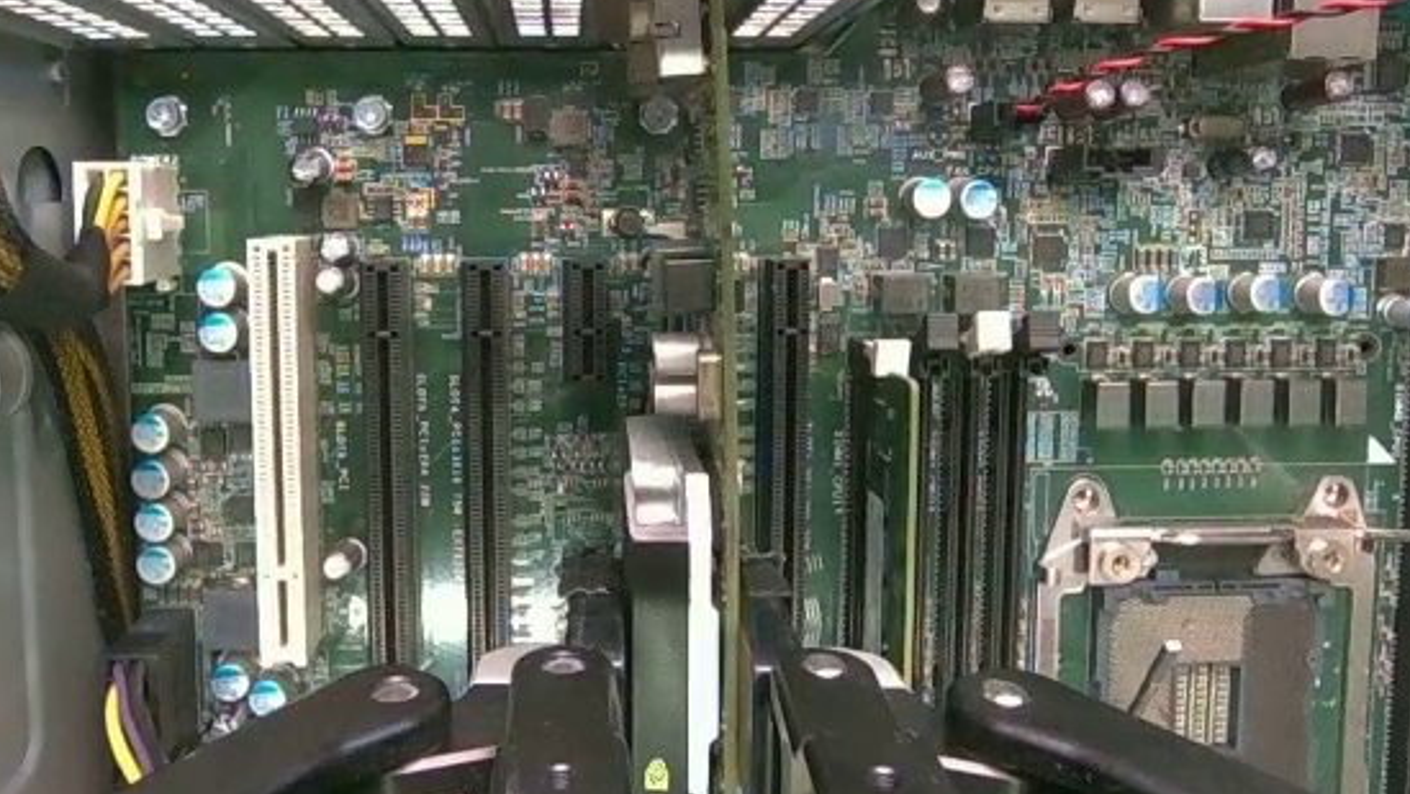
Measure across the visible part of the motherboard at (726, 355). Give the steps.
Actual span ~ 27.6 cm
Endpoints: (127, 314), (1408, 402)
Span in the image = sqrt((1408 - 127)**2 + (402 - 314)**2) = 1284 px
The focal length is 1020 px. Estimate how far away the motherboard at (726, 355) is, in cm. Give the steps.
Distance from the camera = focal length * actual span / span in the image = 1020 * 27.6 / 1284 = 21.9 cm
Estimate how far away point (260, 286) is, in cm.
19.6
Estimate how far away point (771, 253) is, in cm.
21.3
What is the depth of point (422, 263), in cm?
21.0
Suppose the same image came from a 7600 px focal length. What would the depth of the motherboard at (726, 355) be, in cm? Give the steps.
Distance from the camera = focal length * actual span / span in the image = 7600 * 27.6 / 1284 = 163.4 cm
